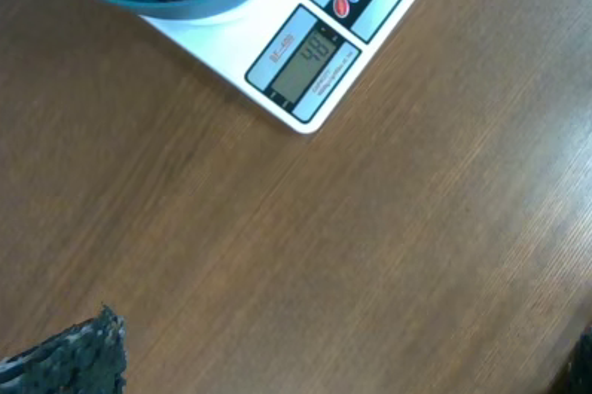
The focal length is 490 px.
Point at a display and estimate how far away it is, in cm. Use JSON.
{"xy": [314, 54], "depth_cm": 34.4}
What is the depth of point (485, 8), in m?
0.37
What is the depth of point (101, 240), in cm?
34.6
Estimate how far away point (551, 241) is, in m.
0.36
